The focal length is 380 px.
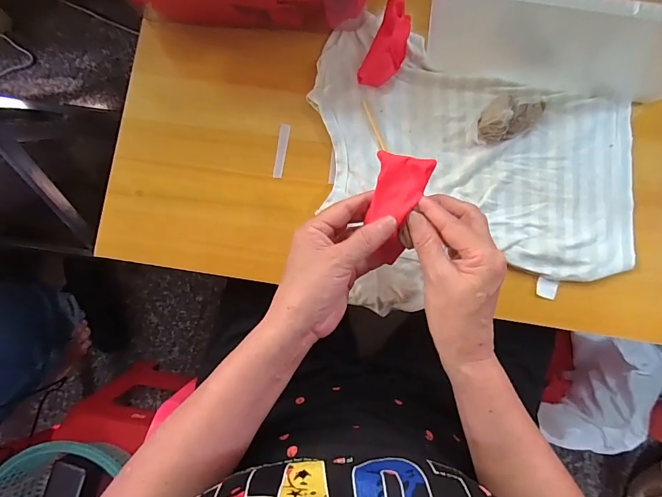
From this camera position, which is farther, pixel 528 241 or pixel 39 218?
pixel 39 218

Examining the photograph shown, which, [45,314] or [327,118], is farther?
[45,314]

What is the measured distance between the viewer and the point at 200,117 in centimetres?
43.7

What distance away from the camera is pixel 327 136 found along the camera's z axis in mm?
412

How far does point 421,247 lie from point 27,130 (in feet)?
3.946

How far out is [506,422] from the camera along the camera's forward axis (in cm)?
29.3

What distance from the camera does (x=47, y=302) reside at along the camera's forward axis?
582 mm

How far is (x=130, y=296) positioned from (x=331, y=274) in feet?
2.583

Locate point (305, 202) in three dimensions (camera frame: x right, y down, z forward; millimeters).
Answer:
(-27, -49, 408)

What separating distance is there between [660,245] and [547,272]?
12.0 centimetres

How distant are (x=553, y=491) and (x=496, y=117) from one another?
0.322 m

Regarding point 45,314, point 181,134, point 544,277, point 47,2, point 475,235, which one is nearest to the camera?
point 475,235

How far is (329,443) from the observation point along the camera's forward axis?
0.327 m

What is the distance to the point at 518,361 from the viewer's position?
425mm

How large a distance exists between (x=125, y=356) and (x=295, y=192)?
0.734m

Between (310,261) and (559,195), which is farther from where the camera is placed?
(559,195)

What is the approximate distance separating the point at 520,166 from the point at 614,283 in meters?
0.150

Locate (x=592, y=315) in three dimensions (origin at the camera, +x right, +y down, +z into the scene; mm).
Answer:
(265, 67, 387)

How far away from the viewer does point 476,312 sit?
0.932 ft

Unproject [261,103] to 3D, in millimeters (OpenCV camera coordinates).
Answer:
(-79, -164, 435)

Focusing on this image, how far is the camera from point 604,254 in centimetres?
38.5

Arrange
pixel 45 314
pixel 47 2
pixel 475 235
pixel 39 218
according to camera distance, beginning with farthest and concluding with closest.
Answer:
pixel 39 218, pixel 47 2, pixel 45 314, pixel 475 235

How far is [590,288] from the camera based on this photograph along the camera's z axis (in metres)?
0.387
